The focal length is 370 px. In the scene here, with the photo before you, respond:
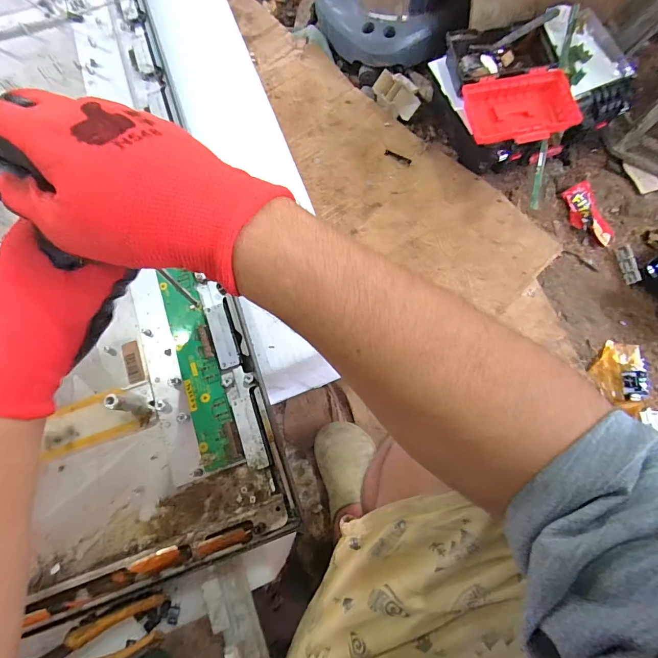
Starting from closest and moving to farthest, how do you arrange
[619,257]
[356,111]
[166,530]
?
[166,530]
[619,257]
[356,111]

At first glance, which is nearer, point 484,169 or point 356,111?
point 484,169

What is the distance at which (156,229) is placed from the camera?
0.178m

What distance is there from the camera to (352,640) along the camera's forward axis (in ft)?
1.009

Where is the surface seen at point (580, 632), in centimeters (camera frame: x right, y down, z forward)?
(9.7, 11.8, 14.4)

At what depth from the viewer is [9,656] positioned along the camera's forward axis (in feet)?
0.725

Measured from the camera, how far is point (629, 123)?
84.4 cm

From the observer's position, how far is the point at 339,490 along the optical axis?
2.031 ft

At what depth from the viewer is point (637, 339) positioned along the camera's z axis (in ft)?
2.486

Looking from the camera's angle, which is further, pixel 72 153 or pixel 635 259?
pixel 635 259

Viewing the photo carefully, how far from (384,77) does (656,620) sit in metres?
1.034

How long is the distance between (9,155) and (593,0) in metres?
1.359

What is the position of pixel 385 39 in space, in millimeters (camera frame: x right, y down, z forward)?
(138, -710, 910)

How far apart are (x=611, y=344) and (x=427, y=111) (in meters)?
0.685

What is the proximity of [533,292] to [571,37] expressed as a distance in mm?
535

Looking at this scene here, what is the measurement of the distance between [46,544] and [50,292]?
1.021 feet

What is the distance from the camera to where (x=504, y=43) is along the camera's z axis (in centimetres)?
76.2

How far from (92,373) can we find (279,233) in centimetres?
37.5

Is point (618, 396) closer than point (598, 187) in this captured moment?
Yes

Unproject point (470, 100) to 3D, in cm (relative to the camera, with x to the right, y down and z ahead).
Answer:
(28.2, -45.5, 74.0)

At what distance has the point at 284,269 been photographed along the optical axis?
0.579 feet

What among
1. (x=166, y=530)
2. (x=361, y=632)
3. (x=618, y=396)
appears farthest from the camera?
(x=618, y=396)

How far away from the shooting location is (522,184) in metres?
0.851
